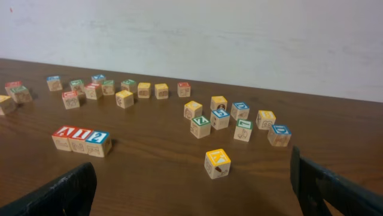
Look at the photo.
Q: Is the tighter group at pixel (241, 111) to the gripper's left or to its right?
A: right
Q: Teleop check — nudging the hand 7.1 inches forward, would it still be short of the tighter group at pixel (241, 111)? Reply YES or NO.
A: YES
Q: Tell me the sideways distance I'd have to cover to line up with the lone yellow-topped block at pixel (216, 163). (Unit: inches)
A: right: 1.6 inches
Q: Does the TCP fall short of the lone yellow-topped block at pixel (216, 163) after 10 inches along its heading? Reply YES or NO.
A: NO
